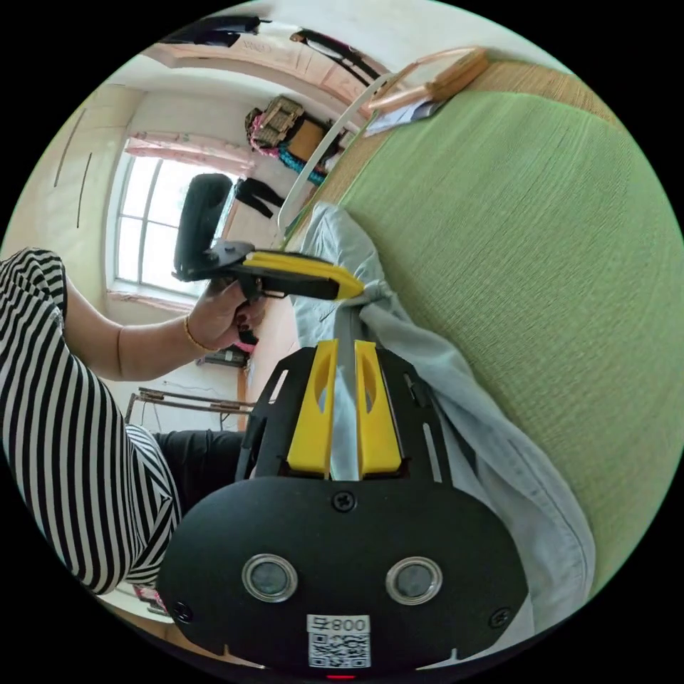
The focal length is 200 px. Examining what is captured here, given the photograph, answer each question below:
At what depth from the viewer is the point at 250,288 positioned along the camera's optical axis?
0.16 m

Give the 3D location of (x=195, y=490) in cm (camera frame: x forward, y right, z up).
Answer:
(25.5, -28.3, -26.5)

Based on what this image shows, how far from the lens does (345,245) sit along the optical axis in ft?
1.05

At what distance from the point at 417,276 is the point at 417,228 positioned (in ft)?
0.26

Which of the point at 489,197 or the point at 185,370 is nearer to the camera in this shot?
the point at 489,197

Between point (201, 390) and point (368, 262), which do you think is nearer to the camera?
point (368, 262)

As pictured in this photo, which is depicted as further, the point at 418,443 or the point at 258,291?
the point at 258,291

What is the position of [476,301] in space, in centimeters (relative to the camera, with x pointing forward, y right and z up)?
(17.6, 13.2, 4.8)

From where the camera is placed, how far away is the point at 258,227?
7.562 feet

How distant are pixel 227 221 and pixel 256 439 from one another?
3113mm

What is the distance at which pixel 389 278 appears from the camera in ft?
0.90

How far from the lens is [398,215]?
0.28 metres

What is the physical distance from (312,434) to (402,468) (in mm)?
34

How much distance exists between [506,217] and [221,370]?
13.306ft

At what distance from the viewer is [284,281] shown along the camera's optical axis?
0.16 m

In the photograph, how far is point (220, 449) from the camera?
336 millimetres

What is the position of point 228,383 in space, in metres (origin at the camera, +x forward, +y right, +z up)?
(3.216, -2.125, -0.630)

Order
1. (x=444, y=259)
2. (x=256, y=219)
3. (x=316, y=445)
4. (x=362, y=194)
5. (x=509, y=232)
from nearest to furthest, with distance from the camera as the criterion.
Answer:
(x=316, y=445)
(x=509, y=232)
(x=444, y=259)
(x=362, y=194)
(x=256, y=219)

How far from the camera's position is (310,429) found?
70 millimetres

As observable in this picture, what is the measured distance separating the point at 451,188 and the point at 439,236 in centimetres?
8.7

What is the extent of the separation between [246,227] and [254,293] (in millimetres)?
2932

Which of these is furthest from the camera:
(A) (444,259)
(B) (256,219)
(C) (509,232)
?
(B) (256,219)

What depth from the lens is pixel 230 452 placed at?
34.0 centimetres
